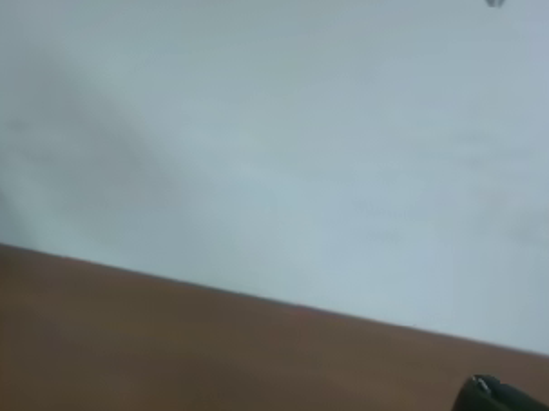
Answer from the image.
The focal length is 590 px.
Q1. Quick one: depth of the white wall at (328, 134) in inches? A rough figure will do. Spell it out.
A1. Twenty-five inches

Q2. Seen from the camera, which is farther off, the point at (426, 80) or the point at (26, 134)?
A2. The point at (26, 134)

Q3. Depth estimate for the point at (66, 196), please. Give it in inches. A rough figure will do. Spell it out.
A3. Twenty-nine inches

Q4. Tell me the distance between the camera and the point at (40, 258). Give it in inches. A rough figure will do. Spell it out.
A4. Twenty-nine inches

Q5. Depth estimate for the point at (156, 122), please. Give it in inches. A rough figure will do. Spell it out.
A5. Twenty-seven inches

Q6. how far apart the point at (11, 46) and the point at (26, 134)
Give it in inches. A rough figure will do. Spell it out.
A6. Five inches

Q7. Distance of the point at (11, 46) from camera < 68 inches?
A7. Yes

